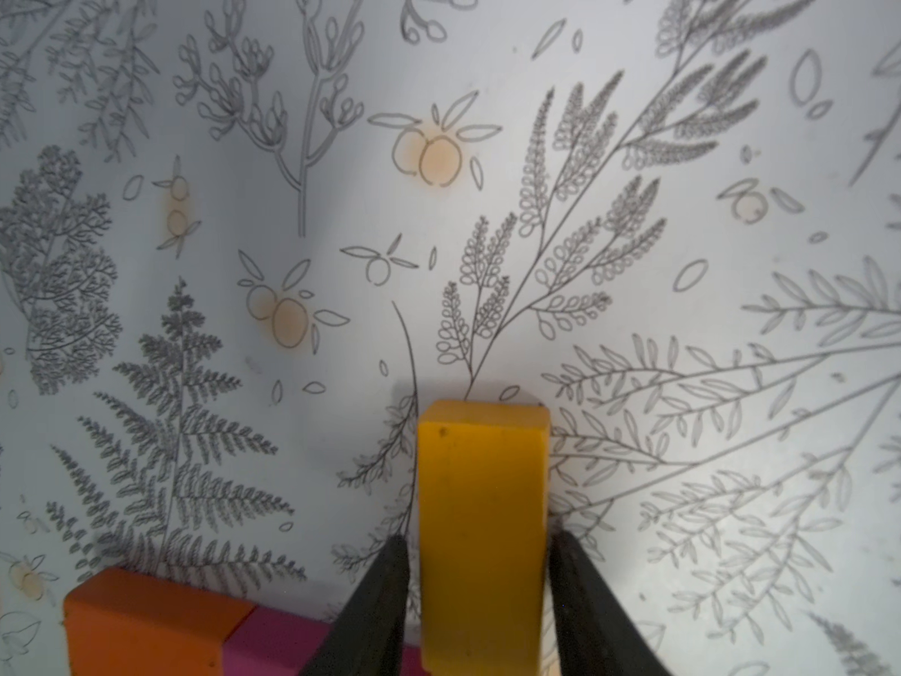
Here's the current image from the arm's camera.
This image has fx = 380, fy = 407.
the orange block at (146,620) lateral offset from the fingertips	left by 9.9 cm
the magenta block at (273,640) lateral offset from the fingertips	left by 5.9 cm
TCP correction for the amber block at (481,526)	right by 0.1 cm, up by 1.4 cm
wrist frame vert delta from the gripper axis to the orange block at (146,620)	down by 3.5 cm
